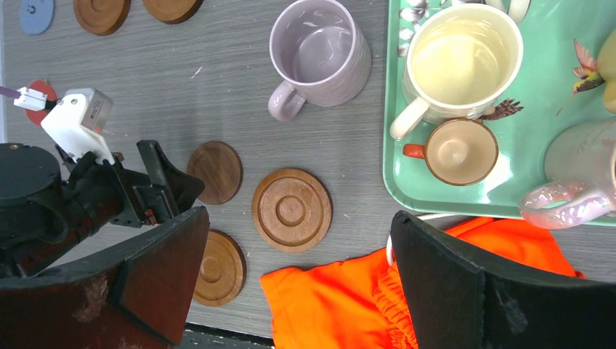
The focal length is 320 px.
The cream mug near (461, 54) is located 0.301 m from the end effector's fingertips.
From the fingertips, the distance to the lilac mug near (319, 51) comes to 0.302 m.
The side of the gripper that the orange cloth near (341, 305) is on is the right.
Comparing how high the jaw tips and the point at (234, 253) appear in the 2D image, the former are higher.
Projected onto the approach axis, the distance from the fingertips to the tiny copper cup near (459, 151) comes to 0.158 m.
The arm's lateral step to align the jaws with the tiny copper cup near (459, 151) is 0.173 m to the right.
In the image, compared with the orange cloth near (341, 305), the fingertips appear higher.
